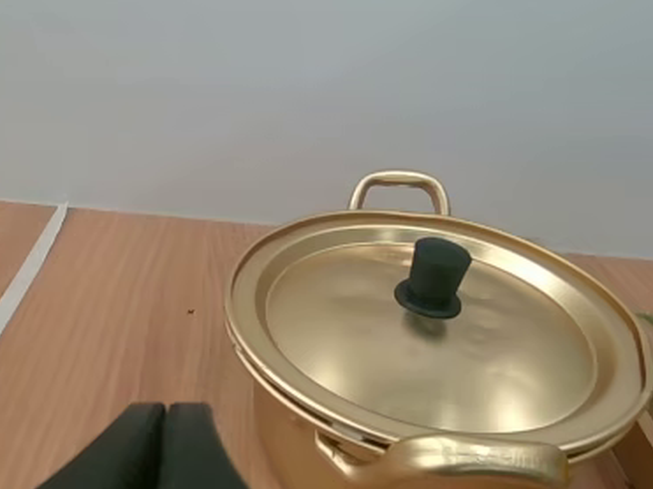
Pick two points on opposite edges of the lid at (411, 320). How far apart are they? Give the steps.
Actual size: about 16.6 cm
Opposite edges: (270, 235), (607, 439)
Size in the image = sqrt((607 - 270)^2 + (439 - 235)^2) = 394 px
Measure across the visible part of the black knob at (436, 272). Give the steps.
Actual size: about 3.1 cm
Opposite edges: (423, 313), (448, 240)
Size in the image = sqrt((448 - 423)^2 + (313 - 240)^2) = 77 px
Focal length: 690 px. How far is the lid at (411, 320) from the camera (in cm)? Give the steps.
Distance from the camera = focal length * actual size / size in the image = 690 * 16.6 / 394 = 29.1 cm
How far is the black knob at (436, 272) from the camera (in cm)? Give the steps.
Distance from the camera = focal length * actual size / size in the image = 690 * 3.1 / 77 = 27.8 cm
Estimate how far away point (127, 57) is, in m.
0.442
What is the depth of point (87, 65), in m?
0.446
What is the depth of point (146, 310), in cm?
39.6
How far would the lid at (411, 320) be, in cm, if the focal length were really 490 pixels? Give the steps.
Distance from the camera = focal length * actual size / size in the image = 490 * 16.6 / 394 = 20.6 cm
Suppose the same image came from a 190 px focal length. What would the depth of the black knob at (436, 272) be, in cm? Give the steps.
Distance from the camera = focal length * actual size / size in the image = 190 * 3.1 / 77 = 7.6 cm
